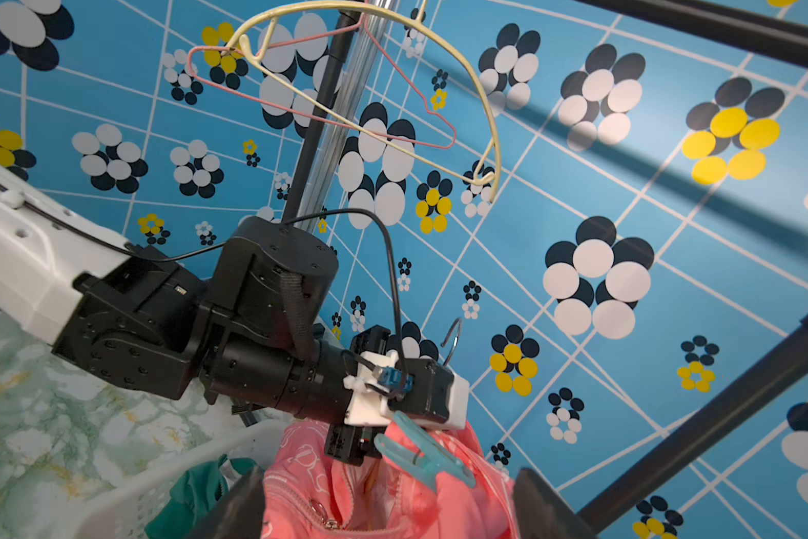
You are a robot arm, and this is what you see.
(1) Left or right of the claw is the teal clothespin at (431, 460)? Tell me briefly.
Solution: Right!
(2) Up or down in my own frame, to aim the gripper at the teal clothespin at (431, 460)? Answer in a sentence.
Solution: Move the gripper down.
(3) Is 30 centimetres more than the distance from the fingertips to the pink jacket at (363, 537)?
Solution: Yes
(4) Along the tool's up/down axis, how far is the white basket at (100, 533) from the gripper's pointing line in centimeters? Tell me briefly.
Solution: 27.9 centimetres down in the wrist view.
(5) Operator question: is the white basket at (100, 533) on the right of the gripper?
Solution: No
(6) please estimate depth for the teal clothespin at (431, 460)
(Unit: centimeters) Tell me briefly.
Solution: 18.9 centimetres or so.
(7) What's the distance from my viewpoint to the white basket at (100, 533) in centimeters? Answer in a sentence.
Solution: I'd say 35.5 centimetres.
